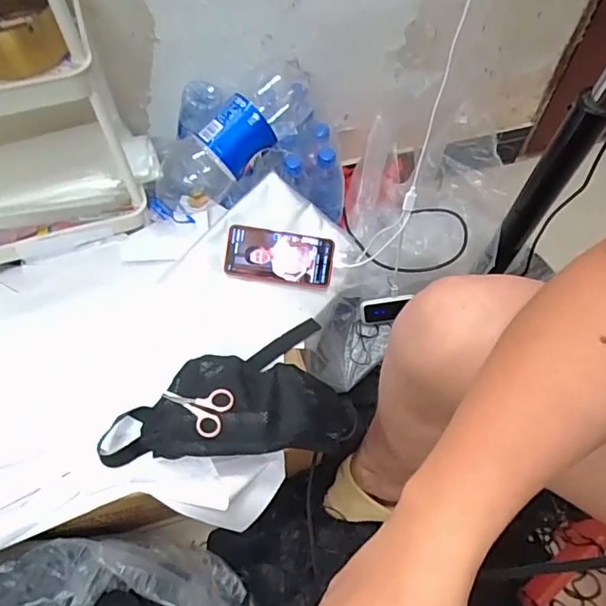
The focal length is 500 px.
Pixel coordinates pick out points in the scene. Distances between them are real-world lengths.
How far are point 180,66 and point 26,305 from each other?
1.536ft

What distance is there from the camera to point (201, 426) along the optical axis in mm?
607

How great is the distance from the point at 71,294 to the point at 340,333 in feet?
1.49

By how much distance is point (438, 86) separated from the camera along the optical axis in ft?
2.73

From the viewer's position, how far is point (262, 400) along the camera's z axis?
0.62m

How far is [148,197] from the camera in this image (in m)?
0.82

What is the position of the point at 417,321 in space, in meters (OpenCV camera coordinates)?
(0.092, 0.015, 0.402)

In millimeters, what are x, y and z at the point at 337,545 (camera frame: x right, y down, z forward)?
(58, 402, 833)

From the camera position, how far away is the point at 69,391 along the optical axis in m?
0.74

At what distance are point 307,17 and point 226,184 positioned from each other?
0.31 meters

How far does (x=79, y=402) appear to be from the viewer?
73.7 centimetres

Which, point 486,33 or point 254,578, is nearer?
point 254,578

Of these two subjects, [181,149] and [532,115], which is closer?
[181,149]

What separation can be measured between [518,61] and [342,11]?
416 millimetres

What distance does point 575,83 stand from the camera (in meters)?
1.13

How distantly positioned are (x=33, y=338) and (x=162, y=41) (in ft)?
1.68

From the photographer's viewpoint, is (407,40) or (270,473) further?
(407,40)

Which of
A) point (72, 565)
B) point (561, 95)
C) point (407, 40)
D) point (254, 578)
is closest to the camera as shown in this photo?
point (72, 565)

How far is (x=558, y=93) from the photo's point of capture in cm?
114.4

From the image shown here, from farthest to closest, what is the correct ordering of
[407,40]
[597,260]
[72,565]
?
[407,40] > [72,565] > [597,260]

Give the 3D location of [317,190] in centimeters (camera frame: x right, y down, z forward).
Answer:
(2.5, -19.6, 87.5)

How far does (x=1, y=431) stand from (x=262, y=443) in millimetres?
385

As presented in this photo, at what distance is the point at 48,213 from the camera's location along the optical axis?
2.567ft
